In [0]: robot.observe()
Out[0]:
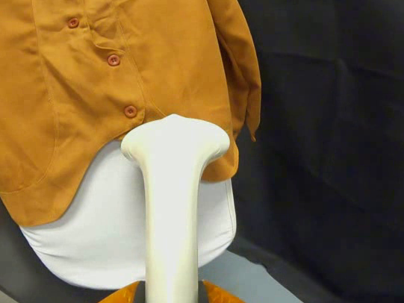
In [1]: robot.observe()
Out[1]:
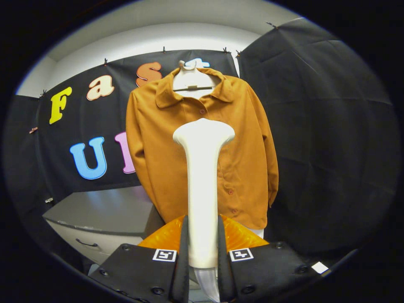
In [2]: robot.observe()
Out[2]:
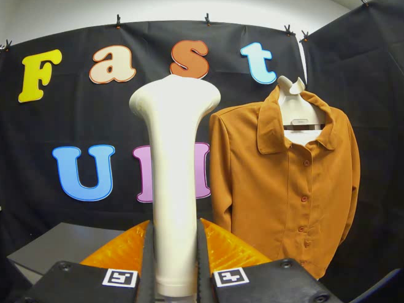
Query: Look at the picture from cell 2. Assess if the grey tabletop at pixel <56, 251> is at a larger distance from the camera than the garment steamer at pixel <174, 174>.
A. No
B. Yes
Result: B.
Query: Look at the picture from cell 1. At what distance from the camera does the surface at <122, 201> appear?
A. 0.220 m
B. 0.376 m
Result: B.
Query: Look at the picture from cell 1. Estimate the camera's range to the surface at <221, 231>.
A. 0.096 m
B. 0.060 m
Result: A.
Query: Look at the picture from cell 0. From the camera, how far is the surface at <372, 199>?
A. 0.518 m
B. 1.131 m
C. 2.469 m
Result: A.
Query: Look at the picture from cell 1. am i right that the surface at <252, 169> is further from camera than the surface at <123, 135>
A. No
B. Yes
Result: A.
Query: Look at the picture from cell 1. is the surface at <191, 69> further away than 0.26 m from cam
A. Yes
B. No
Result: A.
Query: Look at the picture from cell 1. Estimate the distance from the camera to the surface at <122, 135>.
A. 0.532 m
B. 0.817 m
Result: B.
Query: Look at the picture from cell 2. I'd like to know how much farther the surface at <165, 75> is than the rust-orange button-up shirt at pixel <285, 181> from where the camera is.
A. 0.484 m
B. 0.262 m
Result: A.
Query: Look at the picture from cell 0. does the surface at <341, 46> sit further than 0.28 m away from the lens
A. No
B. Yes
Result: B.
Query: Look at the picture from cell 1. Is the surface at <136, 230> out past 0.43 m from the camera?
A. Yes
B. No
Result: B.
